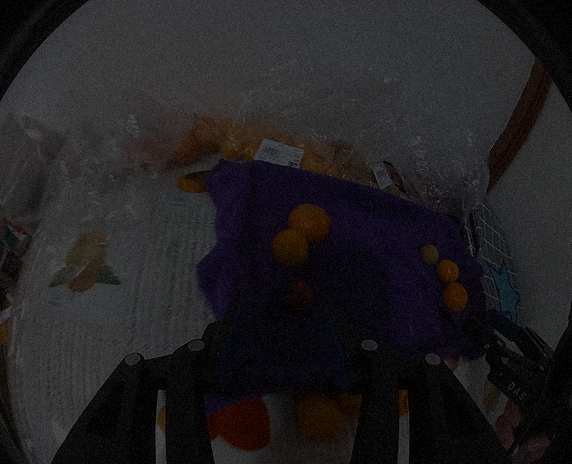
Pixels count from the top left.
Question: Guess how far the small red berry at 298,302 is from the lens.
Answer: The camera is 6.6 inches from the small red berry at 298,302.

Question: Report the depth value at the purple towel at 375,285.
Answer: Somewhere near 8.4 inches.

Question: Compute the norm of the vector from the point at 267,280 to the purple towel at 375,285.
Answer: It's about 4.5 inches.

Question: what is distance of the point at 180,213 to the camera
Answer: About 8.2 inches from the camera.

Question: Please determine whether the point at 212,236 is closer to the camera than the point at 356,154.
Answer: yes

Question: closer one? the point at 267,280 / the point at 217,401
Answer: The point at 217,401 is nearer the lens.

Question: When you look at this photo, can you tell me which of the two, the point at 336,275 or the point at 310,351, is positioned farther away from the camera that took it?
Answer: Probably the point at 336,275.

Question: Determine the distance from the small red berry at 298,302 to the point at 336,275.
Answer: Just about 2.4 inches.

